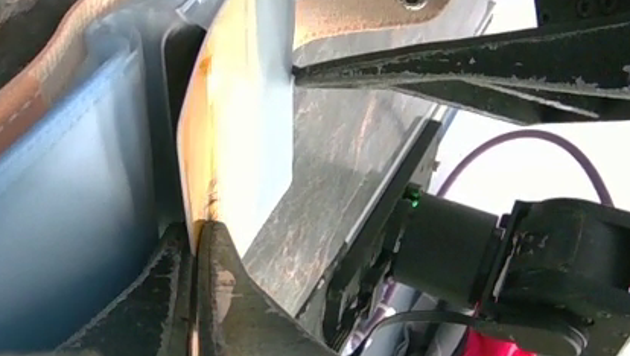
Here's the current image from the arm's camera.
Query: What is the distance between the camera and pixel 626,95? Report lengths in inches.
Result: 5.9 inches
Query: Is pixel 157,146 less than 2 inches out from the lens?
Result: no
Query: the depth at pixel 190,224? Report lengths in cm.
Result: 12.8 centimetres
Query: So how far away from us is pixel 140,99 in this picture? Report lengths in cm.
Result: 11.4 centimetres
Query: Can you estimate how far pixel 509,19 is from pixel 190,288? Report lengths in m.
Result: 0.627 metres
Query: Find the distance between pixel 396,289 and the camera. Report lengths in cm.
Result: 47.0 centimetres
